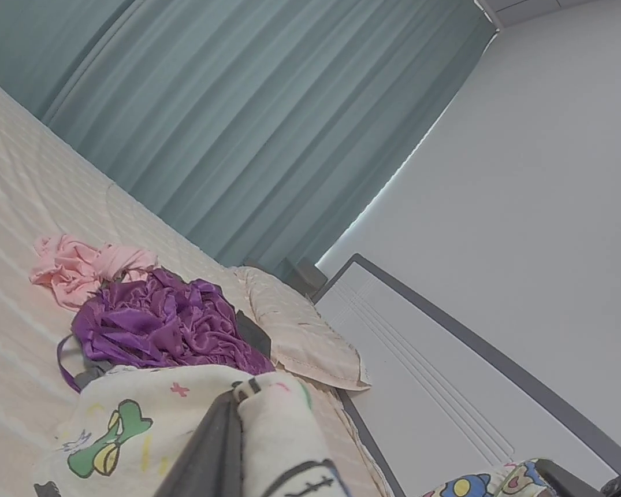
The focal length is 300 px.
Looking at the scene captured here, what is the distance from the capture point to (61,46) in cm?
103.8

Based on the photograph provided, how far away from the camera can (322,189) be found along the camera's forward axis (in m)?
1.758

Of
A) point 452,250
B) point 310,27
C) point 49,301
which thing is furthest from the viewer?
point 310,27

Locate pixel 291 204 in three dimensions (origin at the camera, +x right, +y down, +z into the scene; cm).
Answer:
(-10.7, -25.2, 172.6)

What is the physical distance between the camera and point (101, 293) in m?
0.412

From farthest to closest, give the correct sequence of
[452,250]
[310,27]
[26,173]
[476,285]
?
[310,27], [452,250], [476,285], [26,173]

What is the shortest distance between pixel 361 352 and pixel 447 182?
89.1cm

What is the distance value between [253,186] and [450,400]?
52.70 inches

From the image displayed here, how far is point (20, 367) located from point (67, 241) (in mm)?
318

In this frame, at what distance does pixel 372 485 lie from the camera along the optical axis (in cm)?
64.8

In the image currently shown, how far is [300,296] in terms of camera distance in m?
1.489

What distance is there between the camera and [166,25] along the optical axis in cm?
120.2

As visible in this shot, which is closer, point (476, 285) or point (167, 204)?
point (476, 285)

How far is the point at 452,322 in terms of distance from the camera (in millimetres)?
931

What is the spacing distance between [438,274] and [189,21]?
66.12 inches

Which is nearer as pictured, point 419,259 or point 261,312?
point 261,312

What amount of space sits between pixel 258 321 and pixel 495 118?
4.936ft

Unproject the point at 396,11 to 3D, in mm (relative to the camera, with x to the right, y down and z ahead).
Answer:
(606, -1450, 1568)

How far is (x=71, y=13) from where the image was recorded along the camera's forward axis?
100.1cm

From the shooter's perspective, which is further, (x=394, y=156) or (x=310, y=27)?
(x=394, y=156)

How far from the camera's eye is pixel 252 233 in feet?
5.584

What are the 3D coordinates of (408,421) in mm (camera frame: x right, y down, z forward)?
(297, 491, 798)

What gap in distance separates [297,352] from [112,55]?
1.656 metres
